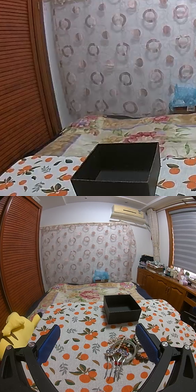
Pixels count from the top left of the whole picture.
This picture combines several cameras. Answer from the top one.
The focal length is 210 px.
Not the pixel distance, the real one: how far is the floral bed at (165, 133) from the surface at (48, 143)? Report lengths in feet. About 2.5 ft.
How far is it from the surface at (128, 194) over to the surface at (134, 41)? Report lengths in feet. About 6.7 ft.
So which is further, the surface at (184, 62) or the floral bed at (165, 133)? The surface at (184, 62).
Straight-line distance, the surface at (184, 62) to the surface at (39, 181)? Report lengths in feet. About 6.4 ft.
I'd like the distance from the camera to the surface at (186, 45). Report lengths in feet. About 6.5 ft.
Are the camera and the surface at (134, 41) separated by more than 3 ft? Yes.
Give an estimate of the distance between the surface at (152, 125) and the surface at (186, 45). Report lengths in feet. About 3.5 ft.
